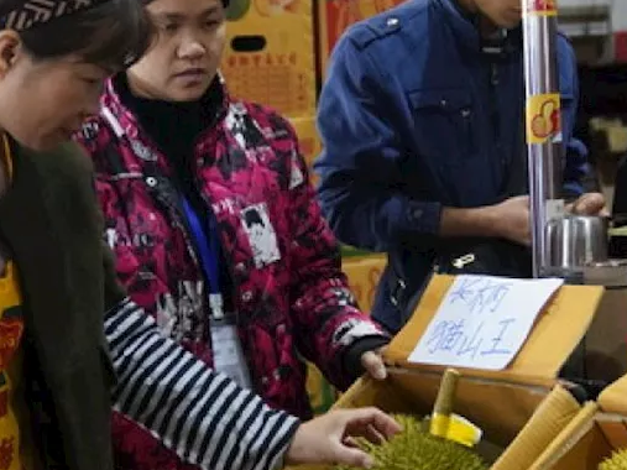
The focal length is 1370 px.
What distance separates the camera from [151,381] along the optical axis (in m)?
1.68

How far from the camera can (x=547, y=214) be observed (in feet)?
5.81

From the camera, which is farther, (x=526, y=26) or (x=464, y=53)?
(x=464, y=53)

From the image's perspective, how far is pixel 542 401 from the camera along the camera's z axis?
1448 millimetres

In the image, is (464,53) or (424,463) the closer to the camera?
(424,463)

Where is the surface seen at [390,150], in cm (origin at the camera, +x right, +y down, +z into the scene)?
(13, -14, 230)

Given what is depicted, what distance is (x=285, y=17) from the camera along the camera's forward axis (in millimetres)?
3639

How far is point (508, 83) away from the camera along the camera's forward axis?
2.38 metres

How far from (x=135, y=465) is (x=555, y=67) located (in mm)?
767

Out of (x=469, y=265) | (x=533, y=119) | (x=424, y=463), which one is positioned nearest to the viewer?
(x=424, y=463)

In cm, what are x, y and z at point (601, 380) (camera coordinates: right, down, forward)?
(35, 17, 164)

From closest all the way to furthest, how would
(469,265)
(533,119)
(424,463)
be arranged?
(424,463) → (533,119) → (469,265)

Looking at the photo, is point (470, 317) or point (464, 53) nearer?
point (470, 317)

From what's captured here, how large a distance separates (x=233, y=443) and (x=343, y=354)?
0.87 ft

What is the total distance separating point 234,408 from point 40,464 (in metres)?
0.24

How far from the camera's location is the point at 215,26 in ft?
6.09

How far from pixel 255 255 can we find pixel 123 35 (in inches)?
19.4

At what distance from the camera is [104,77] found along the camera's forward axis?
148 cm

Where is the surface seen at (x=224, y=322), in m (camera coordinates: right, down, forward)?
(-0.12, 0.12, 1.88)

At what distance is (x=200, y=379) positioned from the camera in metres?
1.68

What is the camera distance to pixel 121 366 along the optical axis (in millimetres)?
1688

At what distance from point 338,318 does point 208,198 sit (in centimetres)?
24

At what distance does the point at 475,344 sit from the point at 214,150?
0.51 m
